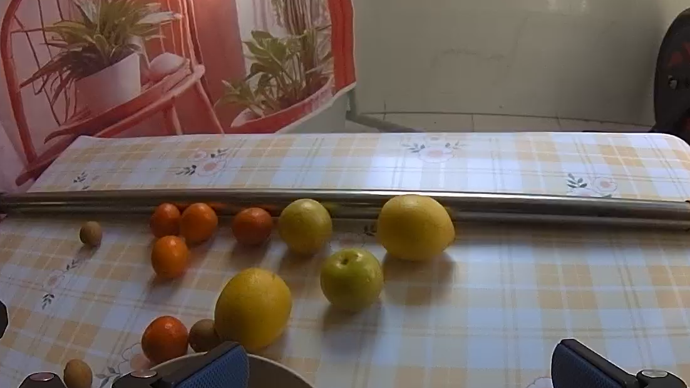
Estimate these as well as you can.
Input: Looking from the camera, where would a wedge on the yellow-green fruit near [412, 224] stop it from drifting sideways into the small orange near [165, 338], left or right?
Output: left
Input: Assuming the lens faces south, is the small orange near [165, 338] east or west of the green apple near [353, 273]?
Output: east
